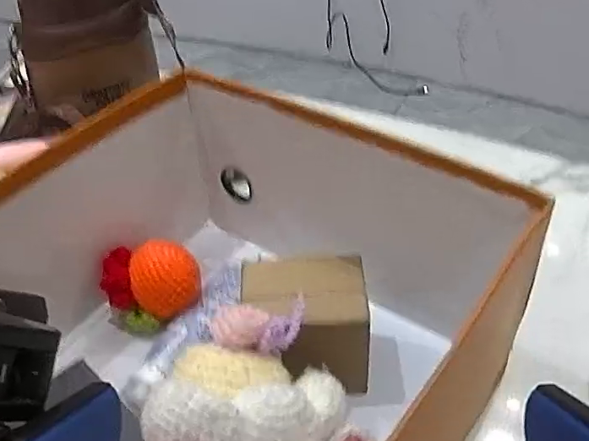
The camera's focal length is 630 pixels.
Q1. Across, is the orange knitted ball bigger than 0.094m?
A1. No.

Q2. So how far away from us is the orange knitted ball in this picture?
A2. 0.326m.

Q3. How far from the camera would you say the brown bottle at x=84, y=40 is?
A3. 0.430m.

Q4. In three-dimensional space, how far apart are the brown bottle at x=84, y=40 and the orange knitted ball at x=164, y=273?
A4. 0.217m.

